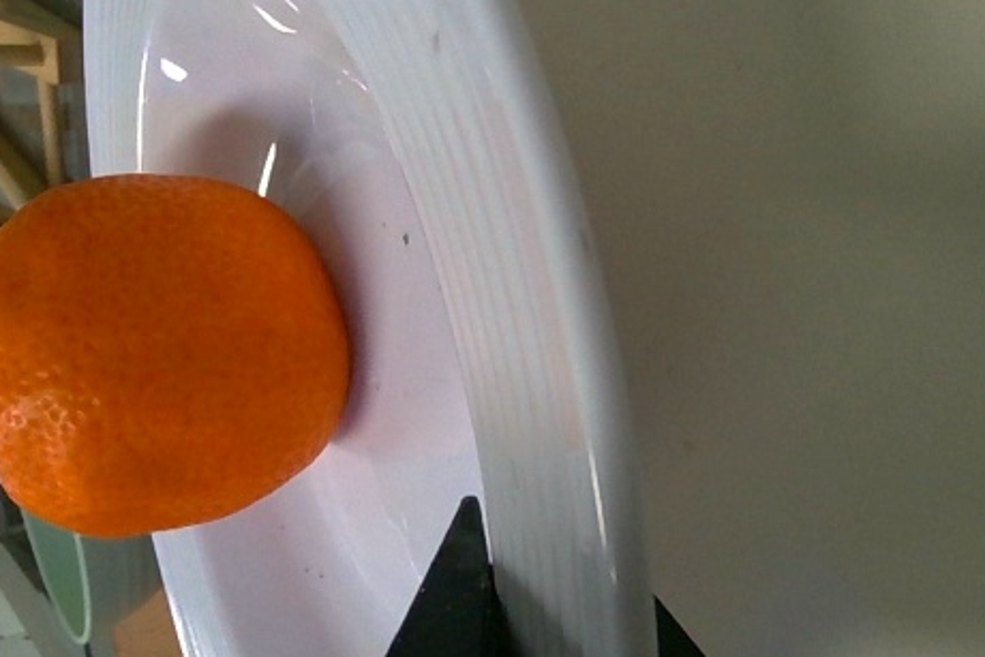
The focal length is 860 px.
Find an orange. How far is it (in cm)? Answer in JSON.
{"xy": [161, 341], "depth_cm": 13.9}
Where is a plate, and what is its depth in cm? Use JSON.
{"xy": [305, 35], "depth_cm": 14.3}
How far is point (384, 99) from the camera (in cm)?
8.0
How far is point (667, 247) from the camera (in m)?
0.111
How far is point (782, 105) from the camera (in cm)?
9.4
